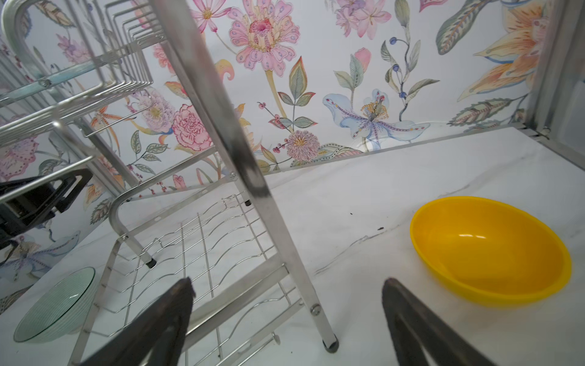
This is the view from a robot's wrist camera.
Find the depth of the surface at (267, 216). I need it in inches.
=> 4.7 inches
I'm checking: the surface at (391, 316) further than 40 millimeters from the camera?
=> yes
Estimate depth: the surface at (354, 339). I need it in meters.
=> 0.219 meters
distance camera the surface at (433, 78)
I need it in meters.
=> 0.415 meters
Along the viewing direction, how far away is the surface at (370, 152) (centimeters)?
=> 50.2 centimeters
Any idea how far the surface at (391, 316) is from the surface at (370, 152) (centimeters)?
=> 45.9 centimeters
